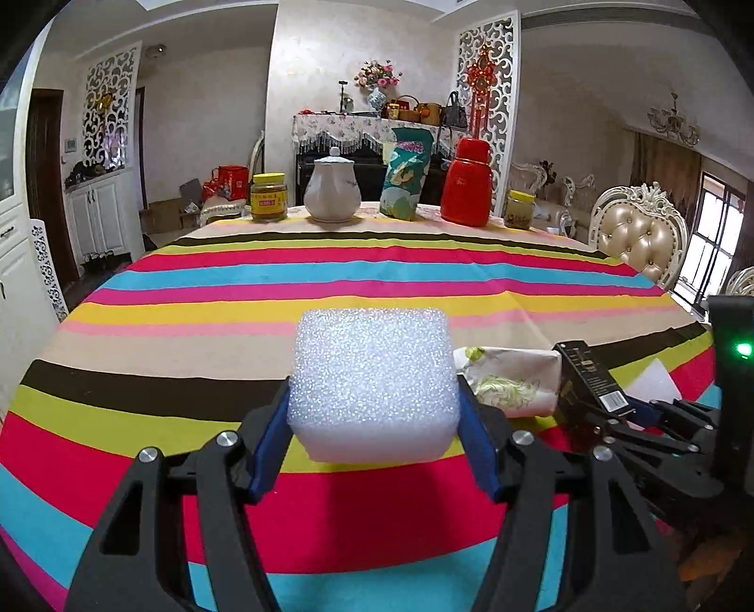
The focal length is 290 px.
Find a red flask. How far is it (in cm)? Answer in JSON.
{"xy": [466, 184], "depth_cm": 67.4}
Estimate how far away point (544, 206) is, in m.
2.672
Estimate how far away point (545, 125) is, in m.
2.744
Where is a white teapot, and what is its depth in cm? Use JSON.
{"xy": [332, 190], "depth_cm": 56.4}
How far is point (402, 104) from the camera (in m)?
2.160
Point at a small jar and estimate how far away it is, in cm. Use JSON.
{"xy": [518, 209], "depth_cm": 74.2}
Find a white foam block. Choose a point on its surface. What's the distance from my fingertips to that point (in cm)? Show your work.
Where the fingertips would meet: pixel (376, 386), depth ≈ 13.1 cm
White foam block: pixel (372, 382), depth ≈ 10.8 cm
Forward = object depth − fingertip depth = 10.8 − 13.1 = -2.3 cm
Right of the fingertips ≈ -0.1 cm
Down from the fingertips ≈ -0.8 cm
Distance = √(forward² + right² + down²) = √((-2.3)² + (-0.1)² + (-0.8)²) = 2.4 cm
